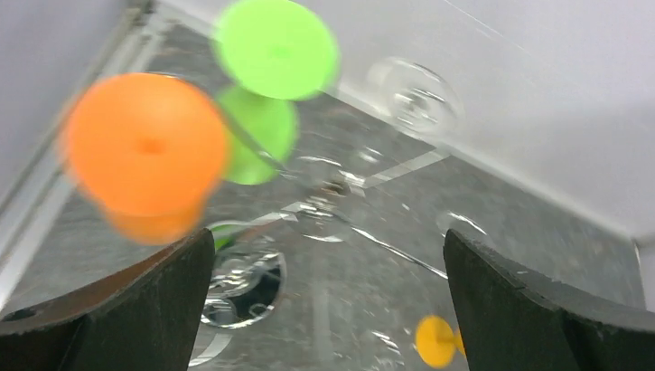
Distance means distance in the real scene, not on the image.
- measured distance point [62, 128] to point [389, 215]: 488 millimetres
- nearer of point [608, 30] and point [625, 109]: point [608, 30]
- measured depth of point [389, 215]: 653 millimetres
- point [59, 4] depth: 446 millimetres
